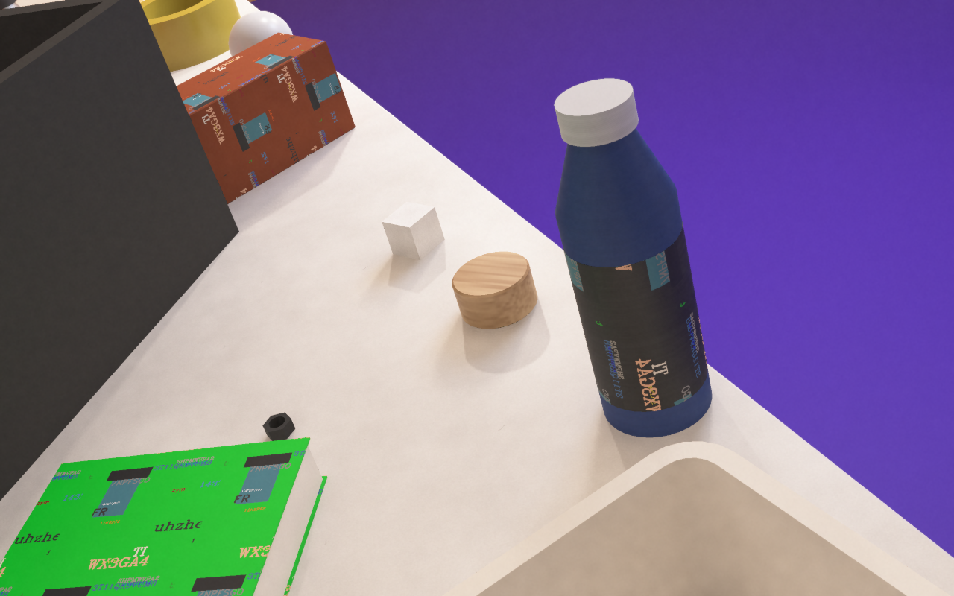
Q: Let me know whether the box located at (266,109) is farther from the camera than 20 inches. (Y/N)
A: Y
Q: please estimate depth for the cylinder located at (495,290)
Reply in plain English.
A: 22.3 inches.
Q: Next, the distance between the box located at (266,109) and the nut located at (279,427). Reply in plain English.
A: My estimate is 12.4 inches.
